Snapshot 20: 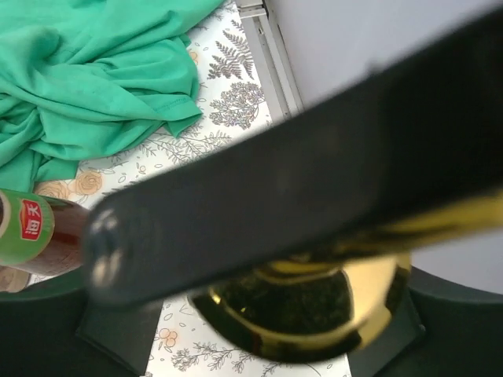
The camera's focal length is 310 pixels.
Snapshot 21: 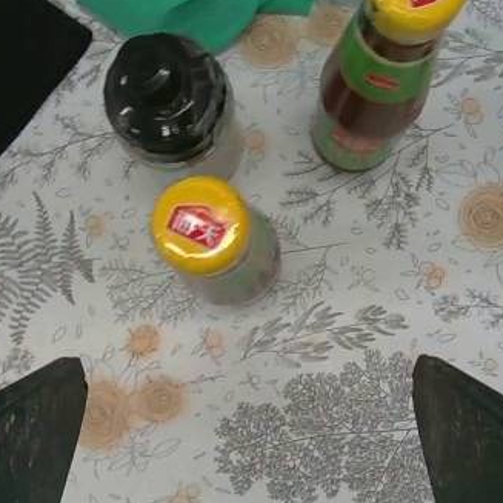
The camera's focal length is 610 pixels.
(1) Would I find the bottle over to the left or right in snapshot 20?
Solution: Left.
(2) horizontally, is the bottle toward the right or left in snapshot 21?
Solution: Right.
